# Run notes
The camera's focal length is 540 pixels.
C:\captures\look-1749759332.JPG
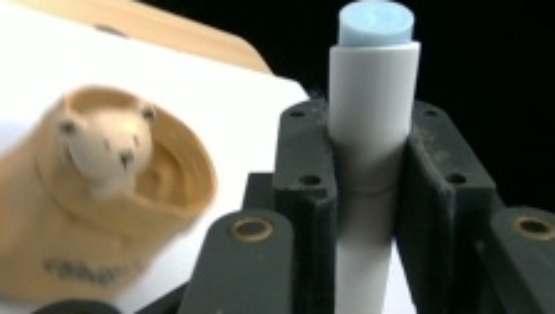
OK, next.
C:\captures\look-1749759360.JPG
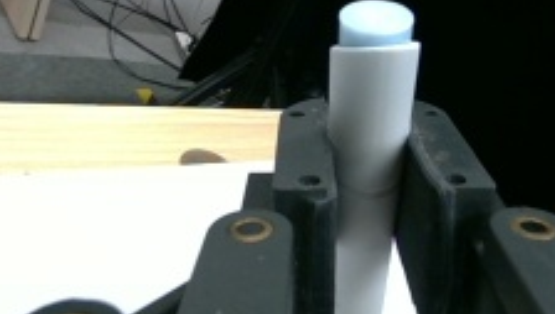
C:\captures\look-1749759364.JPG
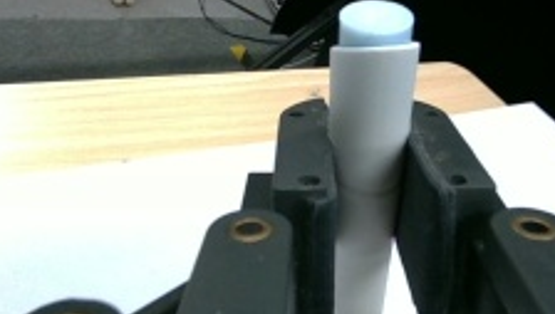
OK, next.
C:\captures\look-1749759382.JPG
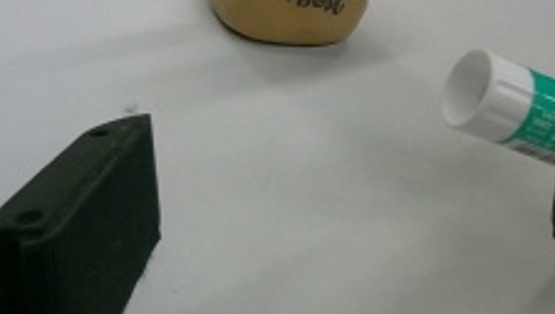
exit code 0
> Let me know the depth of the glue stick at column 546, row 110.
Roughly 149 mm
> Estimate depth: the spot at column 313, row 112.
Roughly 244 mm
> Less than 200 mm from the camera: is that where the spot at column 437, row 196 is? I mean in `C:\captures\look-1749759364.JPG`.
Yes
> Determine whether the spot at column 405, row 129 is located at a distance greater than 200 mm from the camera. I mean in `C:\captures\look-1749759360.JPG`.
No
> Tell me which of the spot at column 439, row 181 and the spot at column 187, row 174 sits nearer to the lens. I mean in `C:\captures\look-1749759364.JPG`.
The spot at column 439, row 181
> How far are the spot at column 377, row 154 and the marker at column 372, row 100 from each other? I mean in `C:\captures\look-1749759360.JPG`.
Roughly 10 mm
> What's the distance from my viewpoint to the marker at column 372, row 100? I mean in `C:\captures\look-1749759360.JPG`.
Roughly 87 mm
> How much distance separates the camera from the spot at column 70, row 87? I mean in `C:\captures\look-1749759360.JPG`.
Roughly 1584 mm
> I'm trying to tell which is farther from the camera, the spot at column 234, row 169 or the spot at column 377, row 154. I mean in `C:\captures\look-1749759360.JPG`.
The spot at column 234, row 169
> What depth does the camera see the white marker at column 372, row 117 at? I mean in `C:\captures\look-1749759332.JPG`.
Roughly 89 mm
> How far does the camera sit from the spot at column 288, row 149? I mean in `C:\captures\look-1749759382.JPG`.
Roughly 223 mm
